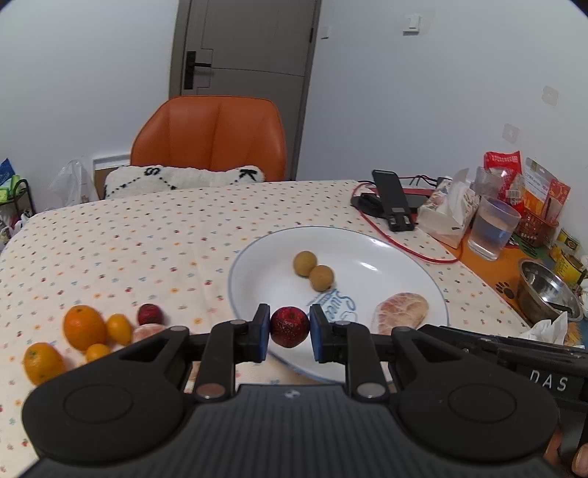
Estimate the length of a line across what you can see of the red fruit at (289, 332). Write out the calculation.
True span ≈ 2.2 cm
Edge pixels: (289, 306), (289, 348)
Apparent span = 348 − 306 = 42 px
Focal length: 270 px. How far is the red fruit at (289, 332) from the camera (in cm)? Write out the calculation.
Depth = focal length × true span ÷ apparent span = 270 × 2.2 ÷ 42 = 14.1 cm
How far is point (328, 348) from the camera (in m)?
0.10
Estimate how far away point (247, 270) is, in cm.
25.6
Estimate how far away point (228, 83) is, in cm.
140.8
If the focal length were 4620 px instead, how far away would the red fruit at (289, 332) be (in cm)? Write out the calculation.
Depth = focal length × true span ÷ apparent span = 4620 × 2.2 ÷ 42 = 242.0 cm
